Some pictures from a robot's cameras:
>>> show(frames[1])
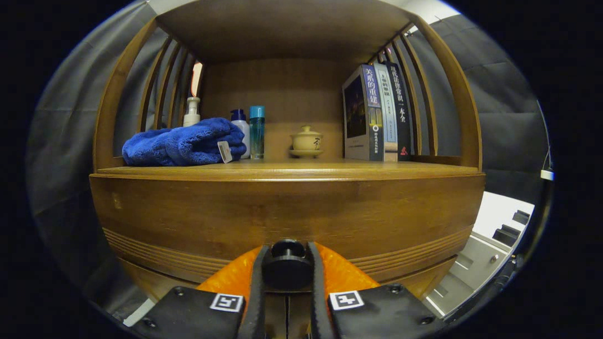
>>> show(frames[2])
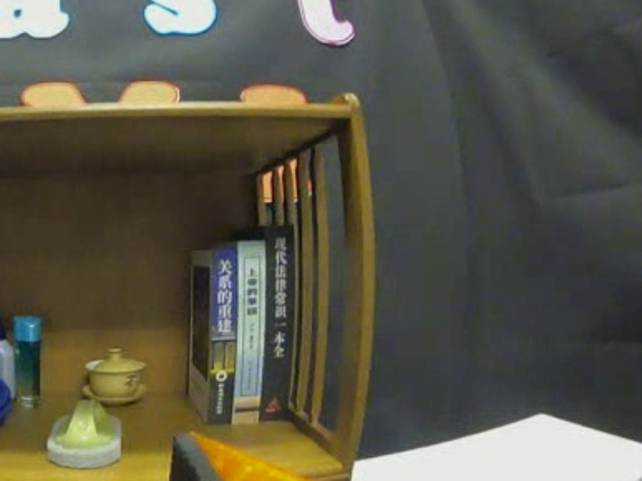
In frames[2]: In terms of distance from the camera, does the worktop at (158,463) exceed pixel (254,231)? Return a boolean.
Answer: False
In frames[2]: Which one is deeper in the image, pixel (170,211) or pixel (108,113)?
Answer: Pixel (170,211)
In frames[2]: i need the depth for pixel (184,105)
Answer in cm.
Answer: 49.6 cm
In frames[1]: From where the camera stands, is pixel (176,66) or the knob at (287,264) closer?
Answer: The knob at (287,264)
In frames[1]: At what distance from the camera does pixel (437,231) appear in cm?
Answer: 16.5 cm
